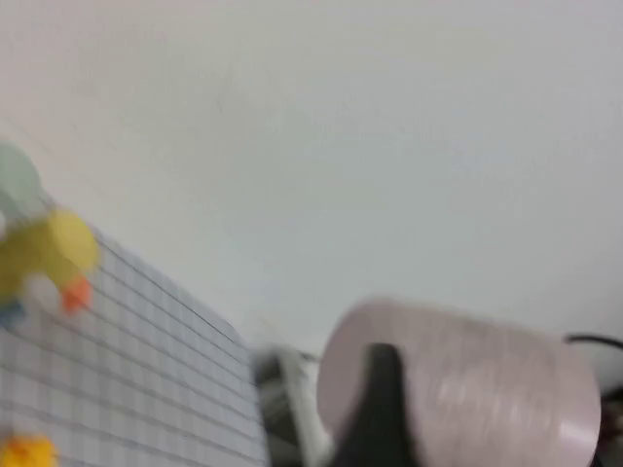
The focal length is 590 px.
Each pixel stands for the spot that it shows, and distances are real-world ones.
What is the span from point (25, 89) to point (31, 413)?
11.94 inches

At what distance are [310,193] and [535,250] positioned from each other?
1.251 feet

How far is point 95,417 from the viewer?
1.667ft

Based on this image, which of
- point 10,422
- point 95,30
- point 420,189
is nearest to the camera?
point 10,422

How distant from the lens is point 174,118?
597 millimetres

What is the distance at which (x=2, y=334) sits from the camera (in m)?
0.450

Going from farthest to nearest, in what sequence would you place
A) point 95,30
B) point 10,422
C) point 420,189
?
point 420,189
point 95,30
point 10,422

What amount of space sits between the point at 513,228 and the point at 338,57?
0.385 metres

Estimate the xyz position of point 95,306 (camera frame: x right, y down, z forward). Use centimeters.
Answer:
(-21.3, 6.6, 58.1)

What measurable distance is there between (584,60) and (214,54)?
392 millimetres

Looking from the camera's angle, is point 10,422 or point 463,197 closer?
point 10,422

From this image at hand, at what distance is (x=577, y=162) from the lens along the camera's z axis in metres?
0.757

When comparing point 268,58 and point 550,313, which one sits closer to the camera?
point 268,58

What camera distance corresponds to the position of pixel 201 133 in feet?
2.011

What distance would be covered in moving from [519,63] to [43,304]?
51.9cm

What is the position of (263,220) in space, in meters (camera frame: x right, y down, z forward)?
(-0.061, -0.023, 0.710)

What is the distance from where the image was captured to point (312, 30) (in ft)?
1.833

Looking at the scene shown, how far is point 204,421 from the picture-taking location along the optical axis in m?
0.685

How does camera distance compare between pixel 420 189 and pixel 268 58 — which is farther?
pixel 420 189

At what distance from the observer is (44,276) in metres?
0.332

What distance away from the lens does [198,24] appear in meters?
0.540

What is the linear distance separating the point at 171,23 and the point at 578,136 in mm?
492

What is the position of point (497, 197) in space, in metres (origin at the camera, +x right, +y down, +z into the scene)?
(0.237, -0.055, 0.767)
